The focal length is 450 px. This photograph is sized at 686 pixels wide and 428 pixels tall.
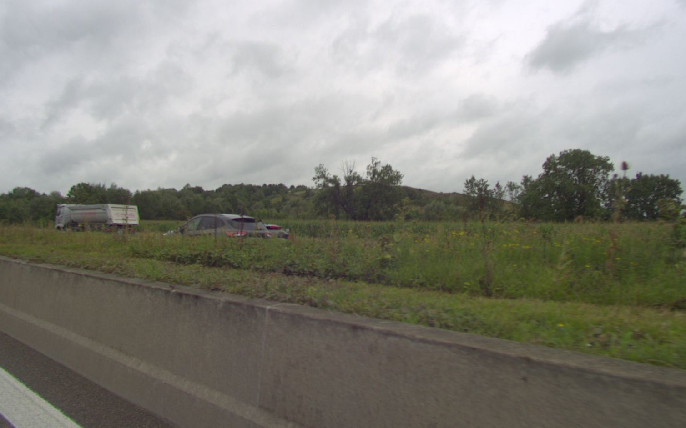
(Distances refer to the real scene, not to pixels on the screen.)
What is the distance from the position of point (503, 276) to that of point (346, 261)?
5.85 ft

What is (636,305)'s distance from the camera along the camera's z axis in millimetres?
3002

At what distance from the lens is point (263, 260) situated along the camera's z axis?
226 inches

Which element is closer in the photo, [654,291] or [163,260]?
[654,291]

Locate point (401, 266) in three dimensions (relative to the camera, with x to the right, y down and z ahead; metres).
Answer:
(0.60, 0.53, 4.71)

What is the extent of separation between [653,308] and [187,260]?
535 centimetres

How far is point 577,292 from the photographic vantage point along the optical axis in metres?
3.27

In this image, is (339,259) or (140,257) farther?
(140,257)

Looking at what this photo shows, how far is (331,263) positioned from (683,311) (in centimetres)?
335

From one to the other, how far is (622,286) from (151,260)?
579 cm

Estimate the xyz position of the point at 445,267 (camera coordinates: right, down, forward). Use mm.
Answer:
(909, 466, 4076)

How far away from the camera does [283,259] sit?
5.63 metres

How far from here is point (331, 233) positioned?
5777 mm

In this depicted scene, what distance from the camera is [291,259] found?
5115 mm

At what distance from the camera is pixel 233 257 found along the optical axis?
5.68 m

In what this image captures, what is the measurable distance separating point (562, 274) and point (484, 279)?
1.95 feet

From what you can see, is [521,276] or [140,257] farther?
[140,257]

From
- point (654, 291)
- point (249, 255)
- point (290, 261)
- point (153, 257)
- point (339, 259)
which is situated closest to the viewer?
point (654, 291)

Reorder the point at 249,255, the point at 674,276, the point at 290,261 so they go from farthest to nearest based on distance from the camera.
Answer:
the point at 249,255, the point at 290,261, the point at 674,276

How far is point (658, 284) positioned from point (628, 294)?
0.63ft

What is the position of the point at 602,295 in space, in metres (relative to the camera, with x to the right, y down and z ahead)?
(1.77, 0.54, 3.17)

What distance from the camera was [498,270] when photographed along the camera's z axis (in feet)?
12.9

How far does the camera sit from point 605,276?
3.31 m
